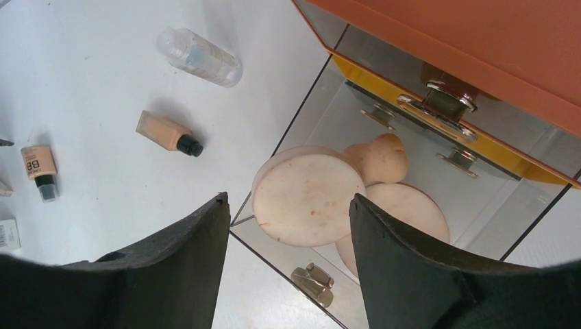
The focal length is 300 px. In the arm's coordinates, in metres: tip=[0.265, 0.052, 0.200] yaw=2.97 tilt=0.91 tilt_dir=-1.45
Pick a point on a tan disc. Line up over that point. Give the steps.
Tan disc: at (307, 184)
Where the gripper would land: (322, 185)
Offset right in the picture ≈ -0.010 m
Offset up in the picture ≈ 0.000 m
Picture right, in the arm's axes = (cos(yaw), sin(yaw)) = (cos(2.97), sin(2.97)) = (-0.985, 0.171)
Picture up, in the arm's axes = (-sin(yaw), cos(yaw)) = (-0.171, -0.985)
Move = offset right × picture right + offset up × picture up = -0.010 × (-0.985, 0.171) + 0.000 × (-0.171, -0.985) = (0.010, -0.002) m
Target = tip + move = (0.265, 0.052) + (0.010, -0.002) = (0.275, 0.050) m
Distance to move = √(0.010² + (-0.002)²) = 0.010 m
Lined up before the move (within 0.02 m)? 0.010 < 0.02, so yes
